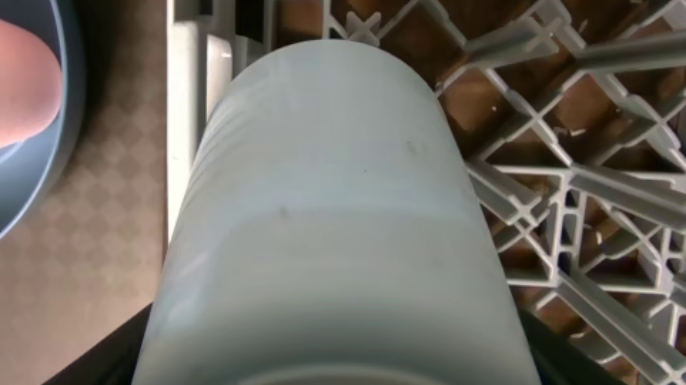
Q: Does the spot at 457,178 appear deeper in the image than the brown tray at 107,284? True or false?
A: False
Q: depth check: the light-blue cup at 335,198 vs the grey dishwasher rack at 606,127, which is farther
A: The grey dishwasher rack is farther.
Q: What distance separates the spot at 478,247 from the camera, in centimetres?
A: 7.7 centimetres from the camera.
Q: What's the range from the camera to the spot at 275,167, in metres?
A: Somewhere near 0.079 metres.
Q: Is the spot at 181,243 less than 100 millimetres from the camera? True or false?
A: True
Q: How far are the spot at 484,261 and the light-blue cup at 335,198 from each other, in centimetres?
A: Roughly 2.5 centimetres.
